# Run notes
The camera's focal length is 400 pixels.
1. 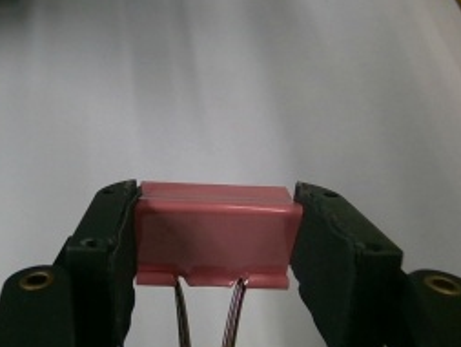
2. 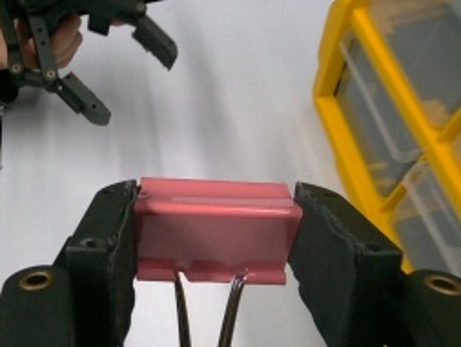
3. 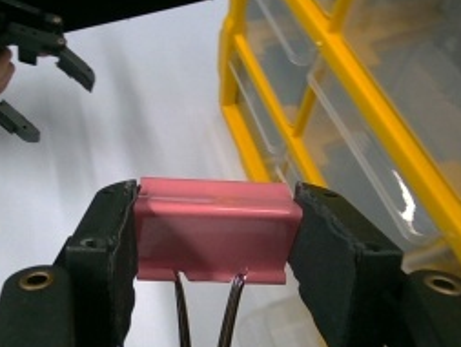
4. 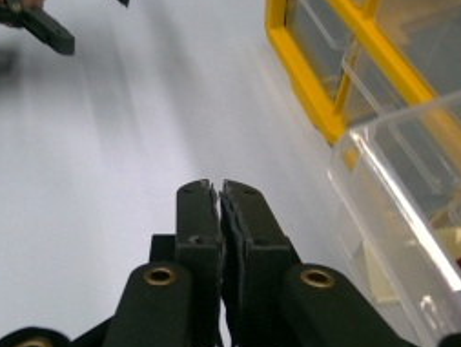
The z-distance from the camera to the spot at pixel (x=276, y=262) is 78 mm.
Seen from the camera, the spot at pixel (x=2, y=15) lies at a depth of 276 mm.
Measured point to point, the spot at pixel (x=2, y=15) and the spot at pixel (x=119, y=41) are 177 mm apart.
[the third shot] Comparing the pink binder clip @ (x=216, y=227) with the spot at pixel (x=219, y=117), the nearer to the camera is the pink binder clip @ (x=216, y=227).
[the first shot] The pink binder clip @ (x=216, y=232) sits 86 mm from the camera.
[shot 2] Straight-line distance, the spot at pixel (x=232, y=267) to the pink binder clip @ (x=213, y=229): 11 mm.
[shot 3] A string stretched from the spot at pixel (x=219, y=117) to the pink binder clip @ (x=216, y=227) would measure 390 mm.
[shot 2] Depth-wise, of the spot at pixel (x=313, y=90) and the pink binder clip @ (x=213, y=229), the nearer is the pink binder clip @ (x=213, y=229).
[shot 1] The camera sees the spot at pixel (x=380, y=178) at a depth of 214 mm.
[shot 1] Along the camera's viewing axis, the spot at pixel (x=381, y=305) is 68 mm out.
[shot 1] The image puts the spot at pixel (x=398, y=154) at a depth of 219 mm.
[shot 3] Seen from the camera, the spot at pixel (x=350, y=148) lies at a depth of 243 mm.
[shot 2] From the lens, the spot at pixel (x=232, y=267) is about 89 mm away.
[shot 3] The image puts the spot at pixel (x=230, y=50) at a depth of 377 mm.
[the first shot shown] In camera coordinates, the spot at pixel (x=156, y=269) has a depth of 88 mm.
